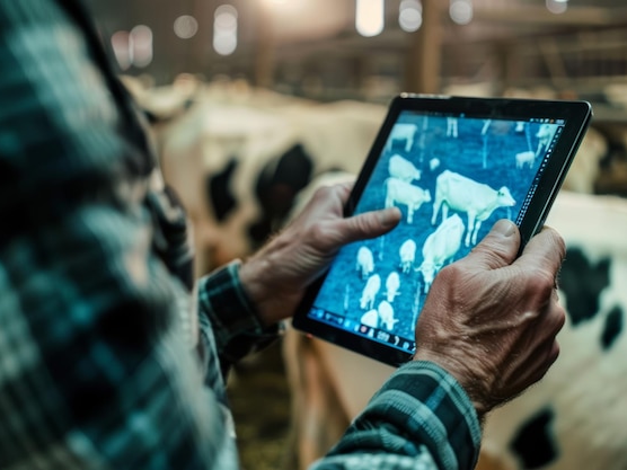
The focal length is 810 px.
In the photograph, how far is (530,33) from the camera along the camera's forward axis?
3977 millimetres

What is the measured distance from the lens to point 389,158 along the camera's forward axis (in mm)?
1042

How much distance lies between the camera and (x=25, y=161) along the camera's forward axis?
49 cm

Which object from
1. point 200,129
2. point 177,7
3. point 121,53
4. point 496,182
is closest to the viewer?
point 496,182

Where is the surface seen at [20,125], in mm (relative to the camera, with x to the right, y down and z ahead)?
(-180, -67, 494)

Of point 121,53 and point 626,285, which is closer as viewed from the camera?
point 626,285

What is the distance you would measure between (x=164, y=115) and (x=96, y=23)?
133 inches

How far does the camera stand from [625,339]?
54.0 inches

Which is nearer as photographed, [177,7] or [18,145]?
[18,145]

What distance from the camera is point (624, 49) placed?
9.84m

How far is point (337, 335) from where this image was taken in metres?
0.97

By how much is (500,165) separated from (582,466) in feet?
2.21

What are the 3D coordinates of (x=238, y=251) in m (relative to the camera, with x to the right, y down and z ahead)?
(-0.30, 0.07, 3.25)

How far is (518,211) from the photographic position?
85 cm

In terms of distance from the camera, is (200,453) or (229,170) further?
(229,170)

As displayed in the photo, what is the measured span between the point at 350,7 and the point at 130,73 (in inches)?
259

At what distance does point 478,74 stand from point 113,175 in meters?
10.7

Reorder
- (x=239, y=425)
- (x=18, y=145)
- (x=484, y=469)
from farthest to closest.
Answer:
(x=239, y=425) → (x=484, y=469) → (x=18, y=145)

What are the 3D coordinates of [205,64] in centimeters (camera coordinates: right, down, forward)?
(-109, -172, 815)

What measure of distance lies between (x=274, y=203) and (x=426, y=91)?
2.49ft

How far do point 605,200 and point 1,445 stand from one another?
1.46 m

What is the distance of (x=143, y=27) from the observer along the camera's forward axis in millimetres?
15346

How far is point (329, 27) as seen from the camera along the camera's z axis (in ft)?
19.9
